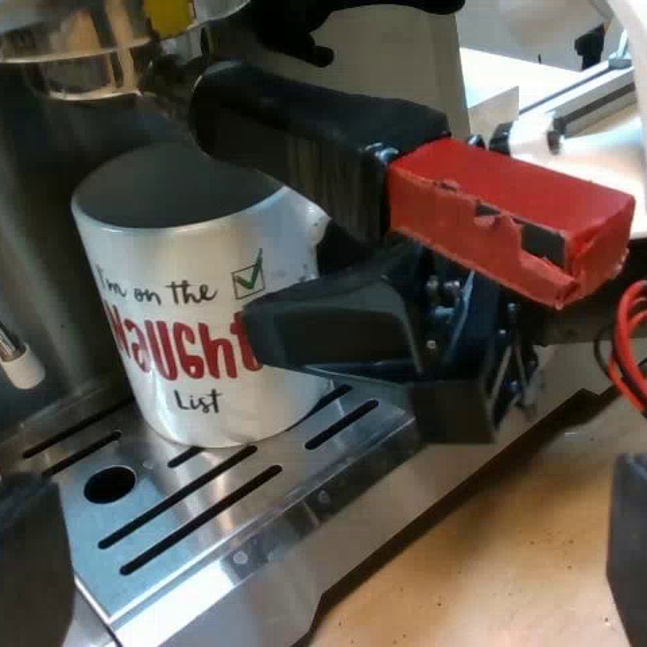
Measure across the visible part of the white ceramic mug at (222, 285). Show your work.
Actual size ≈ 11.7 cm
Endpoints: (176, 143), (271, 435)
Apparent size = √((271 - 176)² + (435 - 143)²) = 307 px
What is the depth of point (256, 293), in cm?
28.1
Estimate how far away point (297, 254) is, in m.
0.29
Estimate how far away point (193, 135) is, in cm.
22.4
